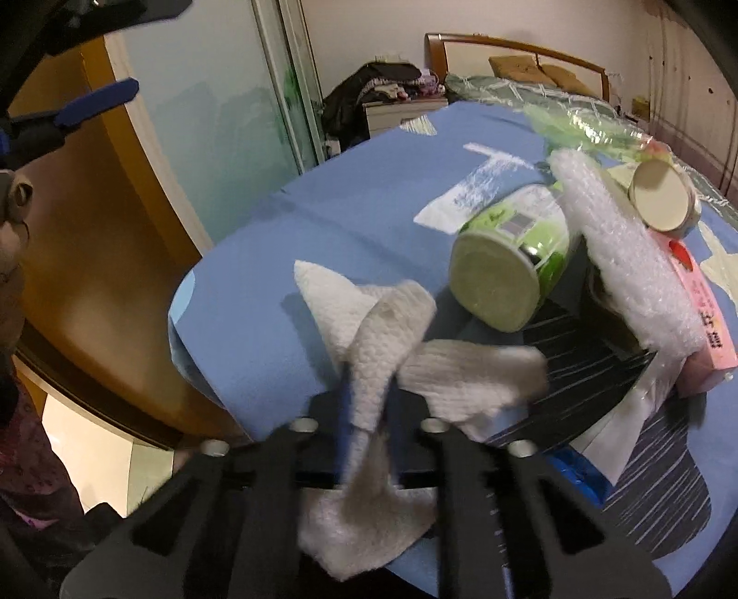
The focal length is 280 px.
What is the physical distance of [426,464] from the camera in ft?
0.217

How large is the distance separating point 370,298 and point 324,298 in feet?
0.081

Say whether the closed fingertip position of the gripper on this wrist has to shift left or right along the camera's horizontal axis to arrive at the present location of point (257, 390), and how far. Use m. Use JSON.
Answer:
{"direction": "left", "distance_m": 0.062}

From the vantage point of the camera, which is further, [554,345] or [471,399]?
[554,345]

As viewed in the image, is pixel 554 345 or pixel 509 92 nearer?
pixel 554 345

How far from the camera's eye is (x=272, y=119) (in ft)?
2.198

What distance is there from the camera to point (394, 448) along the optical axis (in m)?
0.072

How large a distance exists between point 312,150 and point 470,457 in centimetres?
173.7

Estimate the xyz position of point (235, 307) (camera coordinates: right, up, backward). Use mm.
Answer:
(-94, -4, -190)

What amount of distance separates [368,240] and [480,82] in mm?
2153

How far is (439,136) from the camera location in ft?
1.130

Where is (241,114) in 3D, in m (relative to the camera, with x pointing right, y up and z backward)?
(-0.271, 0.410, -0.480)

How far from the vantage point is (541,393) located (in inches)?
4.58

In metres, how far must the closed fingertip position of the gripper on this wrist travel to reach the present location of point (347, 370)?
0.020

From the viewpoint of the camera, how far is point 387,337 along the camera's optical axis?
0.117m

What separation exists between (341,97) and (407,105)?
1.553ft

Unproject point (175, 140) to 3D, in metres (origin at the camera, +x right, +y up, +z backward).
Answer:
(-0.239, 0.203, -0.253)

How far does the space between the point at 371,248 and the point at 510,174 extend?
189mm

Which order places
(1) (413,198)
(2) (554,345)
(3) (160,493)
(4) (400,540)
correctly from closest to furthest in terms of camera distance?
(3) (160,493) → (4) (400,540) → (2) (554,345) → (1) (413,198)

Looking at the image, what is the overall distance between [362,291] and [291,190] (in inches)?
7.45

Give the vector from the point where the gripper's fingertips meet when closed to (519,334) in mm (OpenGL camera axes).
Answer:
(84, 18, -11)

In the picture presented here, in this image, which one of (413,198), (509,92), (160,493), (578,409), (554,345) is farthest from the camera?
(509,92)

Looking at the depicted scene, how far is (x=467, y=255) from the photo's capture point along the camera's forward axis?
12.9 centimetres

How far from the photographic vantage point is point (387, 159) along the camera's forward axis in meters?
0.306

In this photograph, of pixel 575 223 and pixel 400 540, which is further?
pixel 575 223

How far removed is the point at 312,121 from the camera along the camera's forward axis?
1.369 metres

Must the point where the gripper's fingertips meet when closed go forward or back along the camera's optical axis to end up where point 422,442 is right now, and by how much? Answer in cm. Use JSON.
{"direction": "back", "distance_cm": 5.6}
